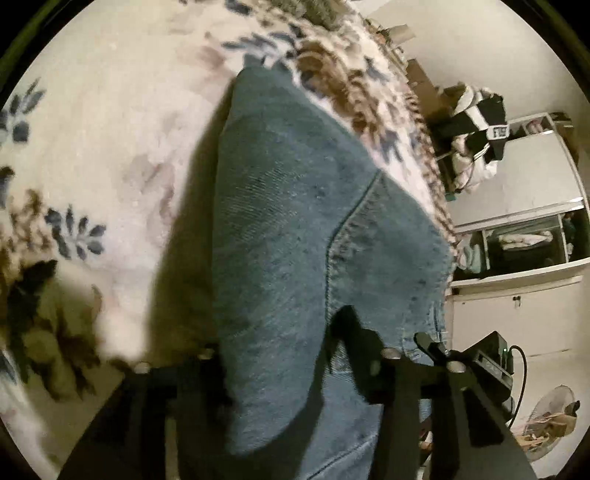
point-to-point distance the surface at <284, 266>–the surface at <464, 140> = 1.73 metres
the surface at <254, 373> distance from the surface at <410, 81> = 1.98 metres
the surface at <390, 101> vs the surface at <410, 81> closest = the surface at <390, 101>
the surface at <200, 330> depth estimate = 0.10 metres
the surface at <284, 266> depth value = 0.09 metres
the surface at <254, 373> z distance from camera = 0.07 metres
